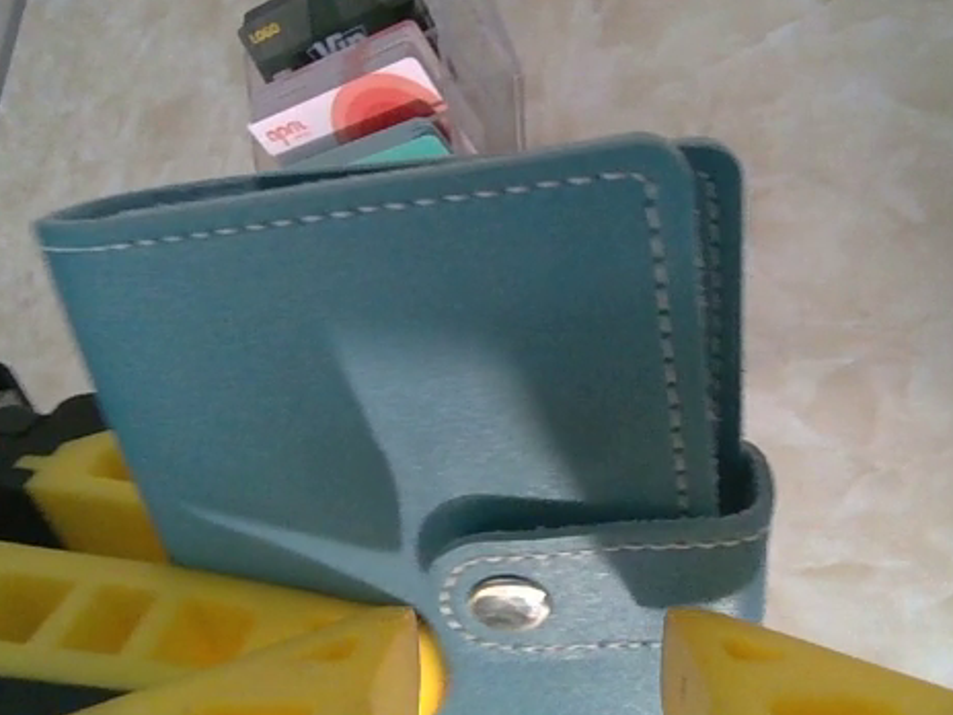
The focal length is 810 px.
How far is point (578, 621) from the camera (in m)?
0.10
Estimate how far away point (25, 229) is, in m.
0.54
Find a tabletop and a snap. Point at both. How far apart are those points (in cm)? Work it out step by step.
Tabletop: at (947, 151), depth ≈ 25.8 cm
Snap: at (510, 607), depth ≈ 10.1 cm
Offset in the image plane ≈ 16.5 cm
Depth offset = 25.8 - 10.1 = 15.7 cm
Straight-line distance = sqrt(offset in the image plane^2 + depth offset^2) = sqrt(16.5^2 + 15.7^2) = 22.8 cm
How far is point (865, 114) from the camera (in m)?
0.27
